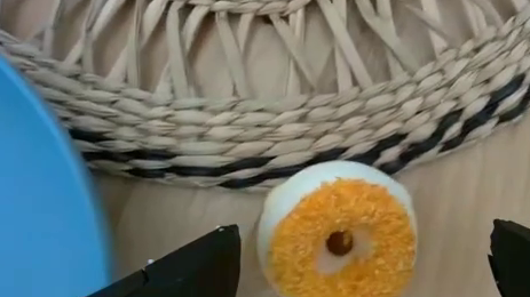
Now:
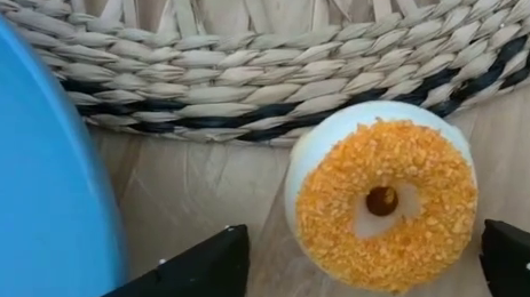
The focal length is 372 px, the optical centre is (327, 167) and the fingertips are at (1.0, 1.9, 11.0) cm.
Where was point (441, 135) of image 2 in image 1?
[387, 192]
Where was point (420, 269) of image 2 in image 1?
out of view
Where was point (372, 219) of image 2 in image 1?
[331, 259]
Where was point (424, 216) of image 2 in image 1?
[373, 257]
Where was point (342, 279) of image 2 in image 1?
out of view
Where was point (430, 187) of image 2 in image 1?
[378, 233]
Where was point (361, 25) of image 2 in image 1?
[326, 96]
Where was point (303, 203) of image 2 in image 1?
[275, 245]
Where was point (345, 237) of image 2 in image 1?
[309, 273]
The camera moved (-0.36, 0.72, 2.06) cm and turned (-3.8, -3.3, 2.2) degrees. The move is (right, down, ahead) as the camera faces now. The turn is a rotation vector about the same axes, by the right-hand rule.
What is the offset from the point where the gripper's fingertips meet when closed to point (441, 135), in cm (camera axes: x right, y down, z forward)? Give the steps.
Same point in image 1: (387, 192)
Lens distortion: small
With the camera's turn undone = (387, 192) rotated by (3.8, 3.3, -2.2) degrees = (410, 165)
Disparity in x = 410 - 441 = -31 px
Pixels from centre = 410 - 327 = 83 px
Depth = (focal length × move right - pixels from centre × move ahead) / disparity = (372 × (-0.36) - 83 × 2.06) / (-31) = (-133.92 - 170.98) / (-31) = -304.9 / (-31) = 9.8 cm
Right of the camera = (x - centre x) × depth / focal length = (441 - 327) × 9.8 / 372 = 3.0 cm
Down from the camera = (y - centre y) × depth / focal length = (135 - 167) × 9.8 / 372 = -0.8 cm
Offset = (right, down, depth) - fingertips = (3.0, -0.8, 9.8) - (1.0, 1.9, 11.0) = (2.0, -2.7, -1.2) cm
If I closed now, would that point be between the fingertips? no
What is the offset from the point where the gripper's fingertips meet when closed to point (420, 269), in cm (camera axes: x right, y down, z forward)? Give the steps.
Same point in image 1: out of view, so can't triangulate
Depth ≈ 9.4 cm
Right of the camera = (x - centre x) × depth / focal length = (420 - 327) × 9.4 / 372 = 2.4 cm
Down from the camera = (y - centre y) × depth / focal length = (269 - 167) × 9.4 / 372 = 2.6 cm
Offset = (right, down, depth) - fingertips = (2.4, 2.6, 9.4) - (1.0, 1.9, 11.0) = (1.4, 0.7, -1.6) cm
If I closed now, would that point be between the fingertips? yes
